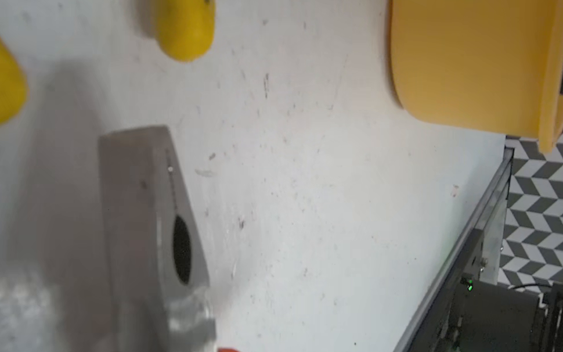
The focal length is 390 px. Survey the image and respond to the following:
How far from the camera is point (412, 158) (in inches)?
9.78

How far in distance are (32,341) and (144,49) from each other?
2.39 inches

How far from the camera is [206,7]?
0.076 metres

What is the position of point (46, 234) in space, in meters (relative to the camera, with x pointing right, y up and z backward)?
(-0.045, -0.011, -0.070)

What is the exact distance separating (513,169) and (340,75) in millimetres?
507

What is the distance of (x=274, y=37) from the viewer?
0.122 metres

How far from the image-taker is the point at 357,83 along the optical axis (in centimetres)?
17.5

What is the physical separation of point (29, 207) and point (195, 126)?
44 millimetres

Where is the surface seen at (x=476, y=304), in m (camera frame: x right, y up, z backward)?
(0.157, -0.099, -0.339)

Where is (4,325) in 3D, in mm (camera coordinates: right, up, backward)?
(-51, -26, -65)

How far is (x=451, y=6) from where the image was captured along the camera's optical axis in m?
0.158

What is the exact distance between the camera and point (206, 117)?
0.334 feet

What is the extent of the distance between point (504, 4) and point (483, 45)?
1.4 cm

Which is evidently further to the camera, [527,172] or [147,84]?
[527,172]

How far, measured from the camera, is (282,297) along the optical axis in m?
0.145

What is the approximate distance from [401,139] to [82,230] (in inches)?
7.47

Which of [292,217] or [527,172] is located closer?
[292,217]

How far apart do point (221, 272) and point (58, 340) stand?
0.159 ft

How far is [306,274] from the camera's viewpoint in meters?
0.159

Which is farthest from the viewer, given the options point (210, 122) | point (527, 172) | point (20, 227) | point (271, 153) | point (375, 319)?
point (527, 172)

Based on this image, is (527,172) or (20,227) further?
(527,172)

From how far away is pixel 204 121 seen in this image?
0.101 metres

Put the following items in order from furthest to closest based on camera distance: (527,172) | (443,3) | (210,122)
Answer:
1. (527,172)
2. (443,3)
3. (210,122)
